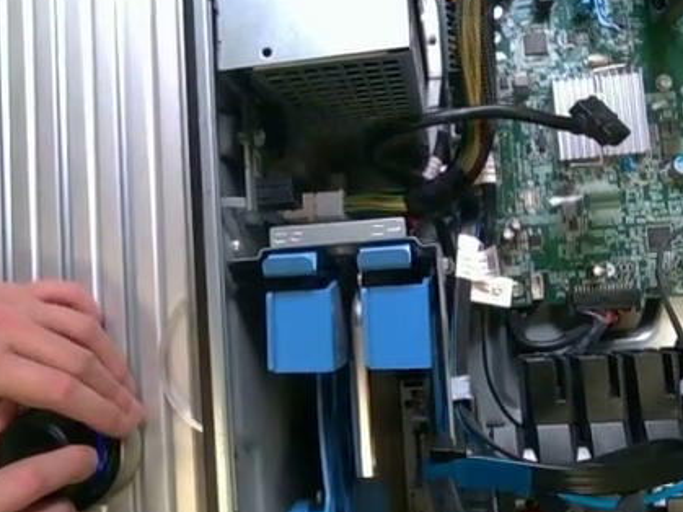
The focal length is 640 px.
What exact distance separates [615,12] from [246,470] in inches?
11.30

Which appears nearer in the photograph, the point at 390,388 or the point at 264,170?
the point at 390,388

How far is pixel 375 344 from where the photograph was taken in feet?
0.662

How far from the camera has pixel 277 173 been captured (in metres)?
0.246

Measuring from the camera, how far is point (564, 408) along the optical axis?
25.0 cm

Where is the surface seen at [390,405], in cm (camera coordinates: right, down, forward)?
(1.6, 4.8, 20.5)

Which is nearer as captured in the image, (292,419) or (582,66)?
(292,419)

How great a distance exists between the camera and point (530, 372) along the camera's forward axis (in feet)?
0.837

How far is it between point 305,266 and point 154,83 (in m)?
0.248

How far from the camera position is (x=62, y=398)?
1.049ft

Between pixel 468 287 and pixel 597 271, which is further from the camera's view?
pixel 597 271

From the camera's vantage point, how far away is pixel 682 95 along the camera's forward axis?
12.60 inches

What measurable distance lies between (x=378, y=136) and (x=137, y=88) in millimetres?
198

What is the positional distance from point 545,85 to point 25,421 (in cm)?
32.6

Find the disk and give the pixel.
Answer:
(387,485)

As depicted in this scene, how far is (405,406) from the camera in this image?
0.204 metres

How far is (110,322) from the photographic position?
39.4 cm

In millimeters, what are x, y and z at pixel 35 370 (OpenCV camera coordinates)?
(-151, 57, 318)
